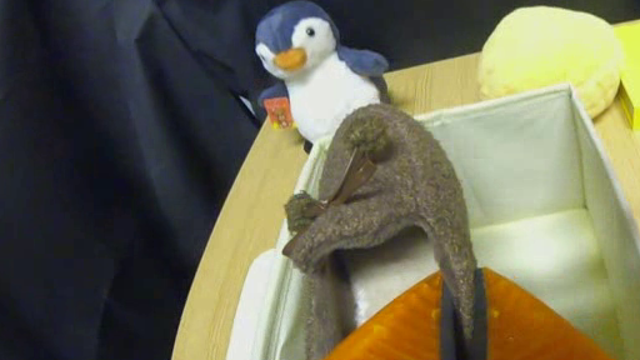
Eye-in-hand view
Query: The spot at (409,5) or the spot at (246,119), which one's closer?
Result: the spot at (409,5)
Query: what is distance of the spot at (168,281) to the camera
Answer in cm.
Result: roughly 89.9 centimetres
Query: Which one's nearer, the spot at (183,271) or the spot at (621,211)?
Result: the spot at (621,211)
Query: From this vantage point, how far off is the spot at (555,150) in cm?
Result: roughly 26.6 centimetres
